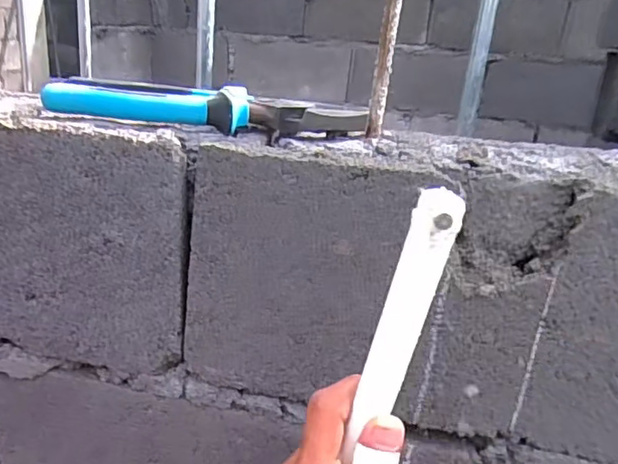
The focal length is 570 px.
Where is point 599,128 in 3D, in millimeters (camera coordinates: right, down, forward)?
(633, -227, 1300)

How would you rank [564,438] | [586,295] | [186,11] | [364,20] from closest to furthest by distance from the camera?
1. [586,295]
2. [564,438]
3. [364,20]
4. [186,11]

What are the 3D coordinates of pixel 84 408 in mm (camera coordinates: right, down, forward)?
(-188, 148, 460)

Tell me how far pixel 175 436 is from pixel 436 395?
0.21m

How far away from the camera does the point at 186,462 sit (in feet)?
1.51

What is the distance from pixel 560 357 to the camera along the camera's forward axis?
0.38 metres

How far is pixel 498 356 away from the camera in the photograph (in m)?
0.39

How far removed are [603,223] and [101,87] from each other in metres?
0.34

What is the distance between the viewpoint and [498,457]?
429mm

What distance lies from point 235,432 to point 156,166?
218 millimetres

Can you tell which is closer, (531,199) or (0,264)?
(531,199)

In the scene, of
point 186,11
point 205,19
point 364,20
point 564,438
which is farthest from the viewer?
point 186,11

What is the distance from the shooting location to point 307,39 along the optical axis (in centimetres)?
196.2

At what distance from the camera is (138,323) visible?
419 millimetres

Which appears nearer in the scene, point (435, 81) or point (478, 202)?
point (478, 202)

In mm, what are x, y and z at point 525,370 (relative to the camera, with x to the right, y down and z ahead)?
(143, 92, 390)

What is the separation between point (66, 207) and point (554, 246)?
33.1 centimetres

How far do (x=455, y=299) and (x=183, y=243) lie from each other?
188mm

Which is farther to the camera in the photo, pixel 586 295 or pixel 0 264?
pixel 0 264

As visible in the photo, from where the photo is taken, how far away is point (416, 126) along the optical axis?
6.500ft

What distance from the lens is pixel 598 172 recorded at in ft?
1.24

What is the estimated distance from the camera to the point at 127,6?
1.83m

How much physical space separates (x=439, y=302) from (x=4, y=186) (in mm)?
319
